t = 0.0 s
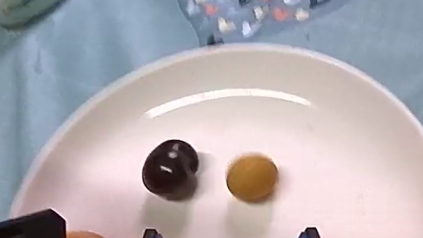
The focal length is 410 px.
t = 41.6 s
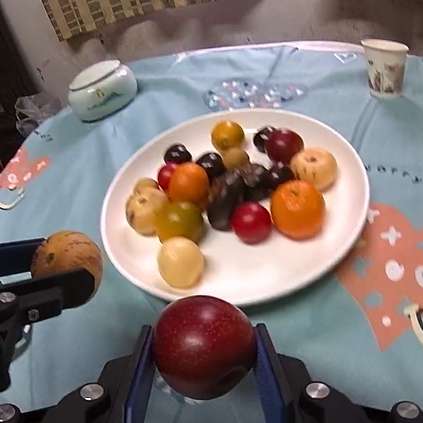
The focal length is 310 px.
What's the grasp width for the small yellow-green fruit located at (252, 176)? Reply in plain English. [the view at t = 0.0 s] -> The physical width of the small yellow-green fruit located at (252, 176) comes out to 1.1 inches.
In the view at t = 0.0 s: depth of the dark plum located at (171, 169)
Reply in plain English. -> Seen from the camera, the dark plum located at (171, 169) lies at a depth of 9.0 inches.
